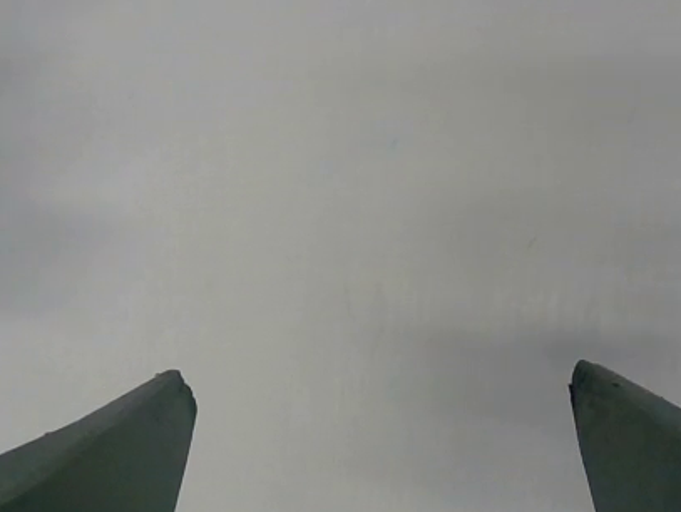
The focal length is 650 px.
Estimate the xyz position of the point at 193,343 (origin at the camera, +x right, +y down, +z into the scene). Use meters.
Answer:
(-0.075, 0.045, 0.336)

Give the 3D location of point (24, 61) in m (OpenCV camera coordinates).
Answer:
(-0.189, -0.116, 0.414)

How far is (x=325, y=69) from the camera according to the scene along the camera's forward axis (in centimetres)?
32.0

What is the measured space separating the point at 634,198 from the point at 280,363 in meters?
0.174

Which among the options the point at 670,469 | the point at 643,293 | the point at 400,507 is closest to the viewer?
the point at 670,469

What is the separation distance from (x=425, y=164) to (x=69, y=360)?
229mm

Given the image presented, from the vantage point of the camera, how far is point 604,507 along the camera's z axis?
0.122m

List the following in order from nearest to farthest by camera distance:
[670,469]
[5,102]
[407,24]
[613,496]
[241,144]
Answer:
[670,469] → [613,496] → [407,24] → [241,144] → [5,102]

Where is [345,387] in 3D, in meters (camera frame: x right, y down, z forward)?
(0.003, 0.060, 0.297)

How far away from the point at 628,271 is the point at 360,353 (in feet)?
0.394

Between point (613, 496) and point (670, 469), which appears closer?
point (670, 469)

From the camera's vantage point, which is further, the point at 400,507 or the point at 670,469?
the point at 400,507

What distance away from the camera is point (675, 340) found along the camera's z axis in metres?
0.238

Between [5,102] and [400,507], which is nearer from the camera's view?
[400,507]

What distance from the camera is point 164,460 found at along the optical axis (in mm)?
130

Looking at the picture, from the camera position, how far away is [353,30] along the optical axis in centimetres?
31.6

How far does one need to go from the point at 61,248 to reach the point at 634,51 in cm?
31.4

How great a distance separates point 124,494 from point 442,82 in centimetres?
23.2

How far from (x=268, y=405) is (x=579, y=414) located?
19.7 centimetres

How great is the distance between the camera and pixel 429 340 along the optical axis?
0.924 ft

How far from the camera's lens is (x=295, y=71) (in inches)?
12.91

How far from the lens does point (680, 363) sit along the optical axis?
23.6 cm

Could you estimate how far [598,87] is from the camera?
263 mm
